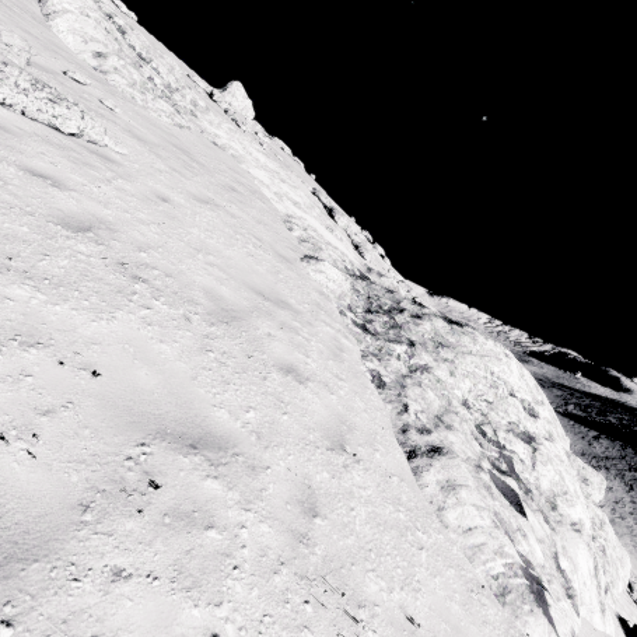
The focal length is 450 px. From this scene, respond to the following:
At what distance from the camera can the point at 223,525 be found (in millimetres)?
3632

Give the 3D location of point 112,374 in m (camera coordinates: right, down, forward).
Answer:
(-1.85, 0.50, 4.09)

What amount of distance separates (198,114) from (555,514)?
55.7 feet

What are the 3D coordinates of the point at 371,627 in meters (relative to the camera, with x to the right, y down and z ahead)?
(0.47, 2.69, 4.01)

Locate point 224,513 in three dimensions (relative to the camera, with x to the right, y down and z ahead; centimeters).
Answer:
(-76, 158, 373)

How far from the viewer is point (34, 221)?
5.12m

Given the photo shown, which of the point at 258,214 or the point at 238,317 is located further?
the point at 258,214

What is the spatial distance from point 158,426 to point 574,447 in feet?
212

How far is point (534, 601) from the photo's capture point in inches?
245

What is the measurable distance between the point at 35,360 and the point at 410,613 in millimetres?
4184

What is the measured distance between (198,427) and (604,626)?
9.39 meters

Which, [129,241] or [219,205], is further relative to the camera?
[219,205]

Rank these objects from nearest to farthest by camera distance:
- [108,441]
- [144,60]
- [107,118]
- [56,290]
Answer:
[108,441]
[56,290]
[107,118]
[144,60]

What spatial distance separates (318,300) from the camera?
9711mm

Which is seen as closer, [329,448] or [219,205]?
[329,448]

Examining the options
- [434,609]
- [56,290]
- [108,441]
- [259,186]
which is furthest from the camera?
[259,186]

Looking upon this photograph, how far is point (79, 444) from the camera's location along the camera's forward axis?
11.0ft

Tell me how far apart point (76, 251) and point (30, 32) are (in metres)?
9.45

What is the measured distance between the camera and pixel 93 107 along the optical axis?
9.61 meters

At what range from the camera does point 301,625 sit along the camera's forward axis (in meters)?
3.51

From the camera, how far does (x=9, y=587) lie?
2.46m

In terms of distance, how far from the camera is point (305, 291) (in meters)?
9.56

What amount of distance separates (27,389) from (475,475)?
662 cm
